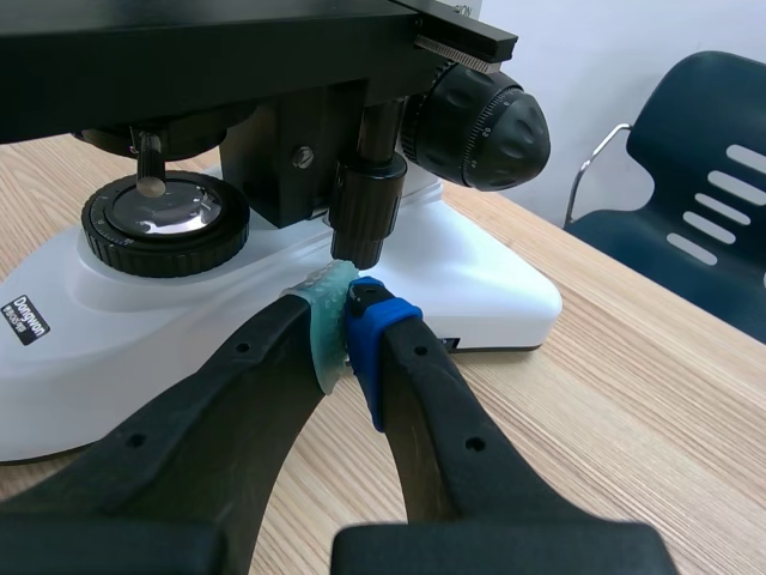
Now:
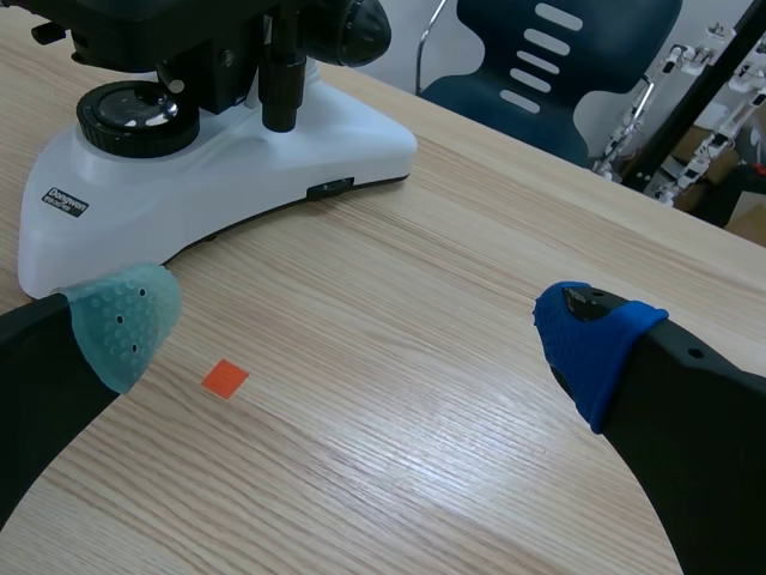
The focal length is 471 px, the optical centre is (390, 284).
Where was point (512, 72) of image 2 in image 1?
[686, 215]
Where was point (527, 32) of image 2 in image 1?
[712, 175]
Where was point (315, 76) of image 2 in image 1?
[435, 194]
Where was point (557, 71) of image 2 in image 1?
[747, 221]
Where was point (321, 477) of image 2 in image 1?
out of view
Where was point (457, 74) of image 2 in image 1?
[617, 210]
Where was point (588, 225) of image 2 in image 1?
out of view
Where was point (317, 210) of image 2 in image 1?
hidden
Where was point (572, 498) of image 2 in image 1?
out of view
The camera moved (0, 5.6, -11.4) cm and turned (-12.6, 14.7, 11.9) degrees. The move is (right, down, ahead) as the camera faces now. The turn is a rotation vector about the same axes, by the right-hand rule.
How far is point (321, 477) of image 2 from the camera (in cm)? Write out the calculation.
Match in image 1: out of view, so can't triangulate
Depth by eye ≈ 24.8 cm
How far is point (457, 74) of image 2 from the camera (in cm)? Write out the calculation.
Match in image 1: (617, 210)
Lens distortion: small
Without the rotation = (617, 210) rotated by (12.6, -14.7, -11.9) degrees = (462, 76)
Disparity in x = 462 - 457 = 5 px, too small to triangulate
Depth by eye ≈ 121.5 cm
